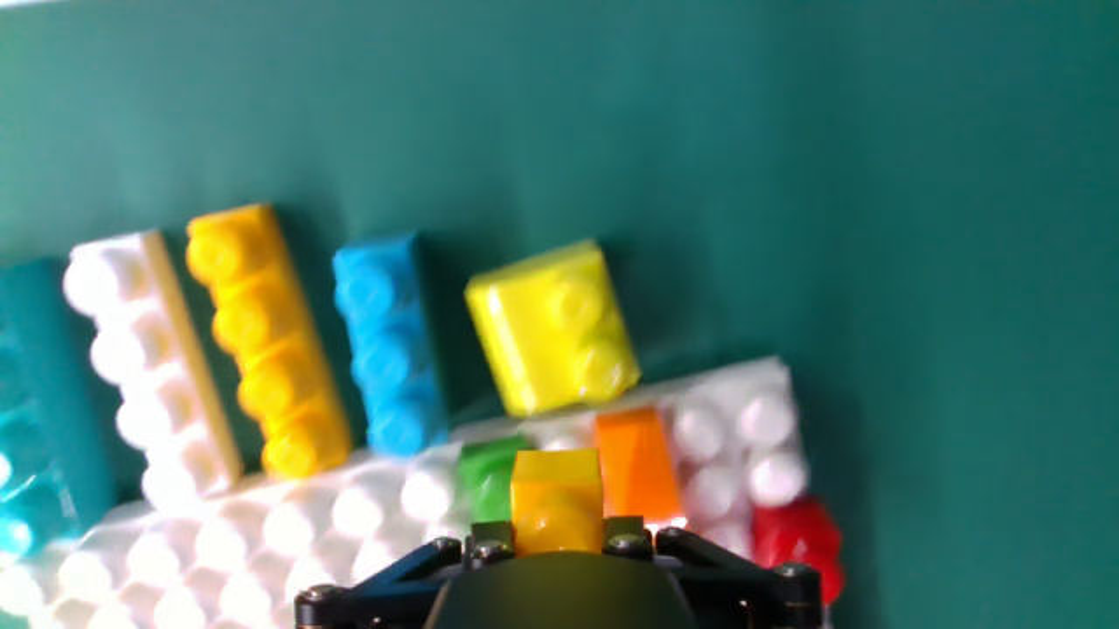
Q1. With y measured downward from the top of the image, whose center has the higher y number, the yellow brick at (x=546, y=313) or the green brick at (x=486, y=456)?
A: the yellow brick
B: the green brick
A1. B

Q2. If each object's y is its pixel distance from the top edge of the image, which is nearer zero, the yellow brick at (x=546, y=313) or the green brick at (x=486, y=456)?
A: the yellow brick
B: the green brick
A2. A

